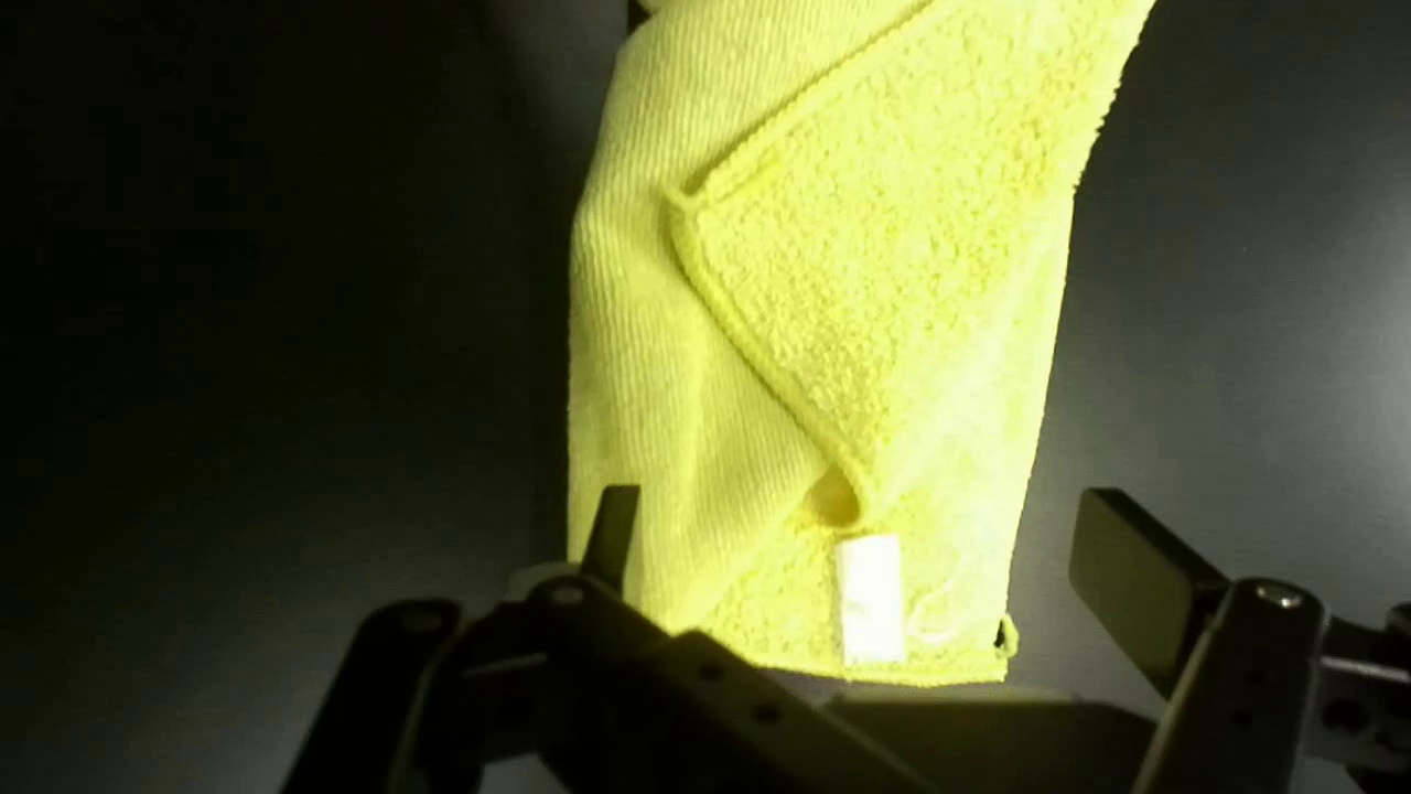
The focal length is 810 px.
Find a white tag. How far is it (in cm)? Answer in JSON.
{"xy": [869, 600], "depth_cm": 22.7}
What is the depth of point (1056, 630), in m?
0.25
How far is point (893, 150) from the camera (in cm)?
20.8
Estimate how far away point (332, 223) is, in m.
0.21
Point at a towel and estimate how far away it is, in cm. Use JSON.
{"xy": [860, 286], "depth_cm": 21.1}
